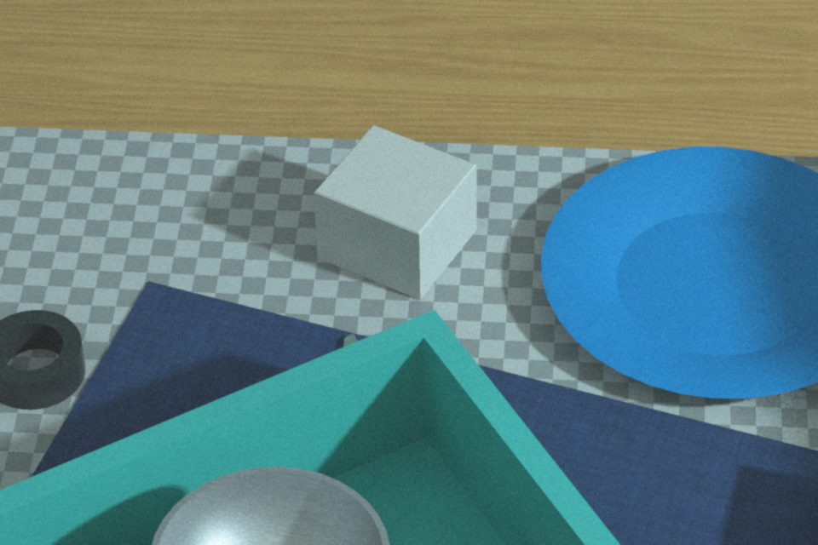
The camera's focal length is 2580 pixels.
Query: I'd like the distance from the camera to the plate at pixel (693, 271). Answer in meters.
Result: 1.34m
Query: I'd like the distance from the camera to the spot at (754, 391). Answer in meters.
Result: 1.26m
Query: From where this photo was taken, how far away is the box at pixel (396, 211), in meters?
Result: 1.31m
